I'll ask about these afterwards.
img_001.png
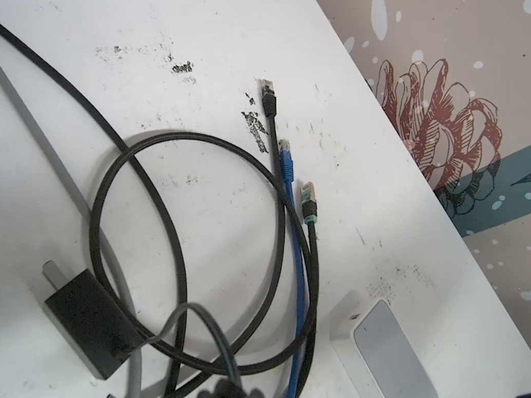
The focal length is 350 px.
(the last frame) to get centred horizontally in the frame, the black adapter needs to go right.
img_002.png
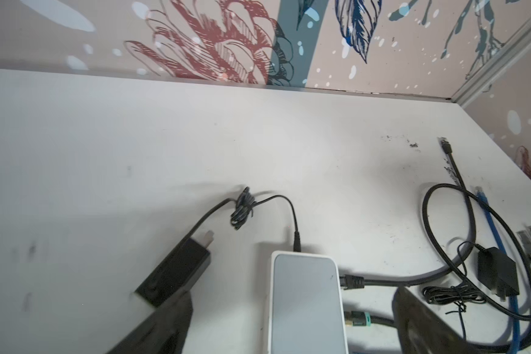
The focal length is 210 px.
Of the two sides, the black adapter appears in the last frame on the right.
